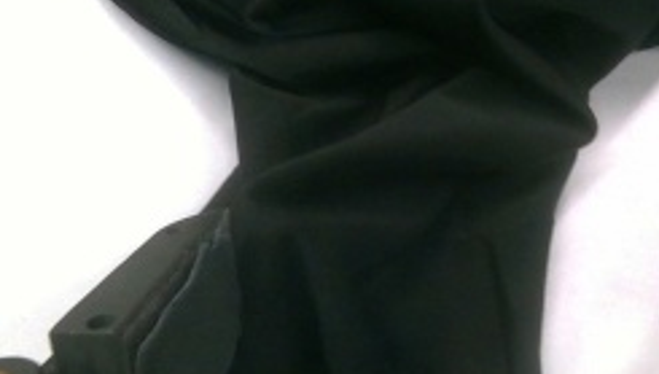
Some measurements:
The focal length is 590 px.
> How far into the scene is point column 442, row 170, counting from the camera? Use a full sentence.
From the look of it, point column 442, row 170 is 6.8 inches from the camera.
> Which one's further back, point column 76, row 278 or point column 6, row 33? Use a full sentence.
Measured from the camera, the farther of point column 76, row 278 and point column 6, row 33 is point column 6, row 33.
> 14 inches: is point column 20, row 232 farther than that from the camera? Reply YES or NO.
NO
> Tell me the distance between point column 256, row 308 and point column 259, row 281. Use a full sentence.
The actual distance between point column 256, row 308 and point column 259, row 281 is close to 0.3 inches.
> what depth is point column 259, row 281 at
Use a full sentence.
The camera sees point column 259, row 281 at a depth of 6.0 inches.
